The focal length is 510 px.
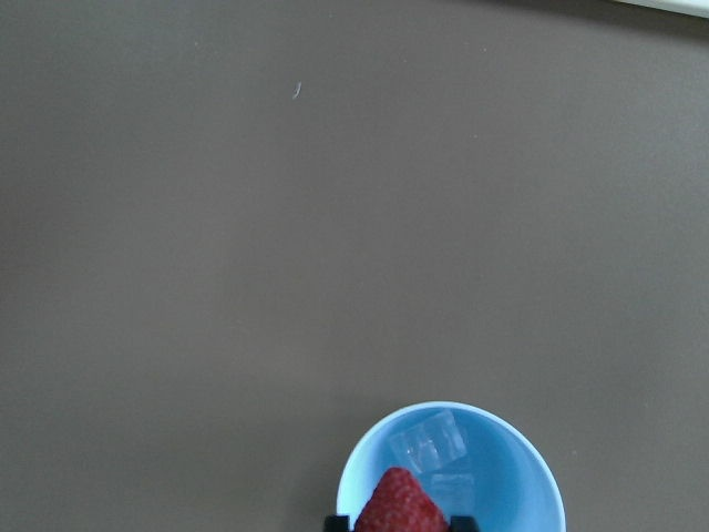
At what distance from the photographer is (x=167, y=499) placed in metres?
0.28

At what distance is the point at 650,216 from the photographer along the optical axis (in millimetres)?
257

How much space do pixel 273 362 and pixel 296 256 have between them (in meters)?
0.06

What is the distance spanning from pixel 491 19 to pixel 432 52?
3.8 centimetres

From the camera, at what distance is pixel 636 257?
10.04 inches

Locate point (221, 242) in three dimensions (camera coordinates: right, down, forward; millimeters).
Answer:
(-79, -13, 299)

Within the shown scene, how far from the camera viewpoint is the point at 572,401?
248 mm

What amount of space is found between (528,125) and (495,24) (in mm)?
65

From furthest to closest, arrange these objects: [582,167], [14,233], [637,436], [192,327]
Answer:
1. [14,233]
2. [192,327]
3. [582,167]
4. [637,436]

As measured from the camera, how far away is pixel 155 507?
0.907ft

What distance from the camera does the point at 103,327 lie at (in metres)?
0.30

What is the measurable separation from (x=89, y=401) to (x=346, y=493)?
173 mm

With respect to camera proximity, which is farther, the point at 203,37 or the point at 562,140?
the point at 203,37

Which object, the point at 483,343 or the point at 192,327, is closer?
the point at 483,343

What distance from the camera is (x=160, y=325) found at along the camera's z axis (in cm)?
29.6

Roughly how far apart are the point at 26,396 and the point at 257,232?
6.70 inches

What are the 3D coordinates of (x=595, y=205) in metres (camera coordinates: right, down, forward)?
(0.123, -0.030, 0.263)

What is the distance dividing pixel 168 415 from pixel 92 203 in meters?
0.14

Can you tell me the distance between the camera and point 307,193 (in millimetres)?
294

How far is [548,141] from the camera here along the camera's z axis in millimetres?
274

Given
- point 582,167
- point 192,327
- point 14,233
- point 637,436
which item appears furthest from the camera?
point 14,233

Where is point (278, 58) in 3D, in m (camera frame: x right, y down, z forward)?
(-0.047, -0.127, 0.315)

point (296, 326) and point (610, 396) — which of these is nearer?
point (610, 396)
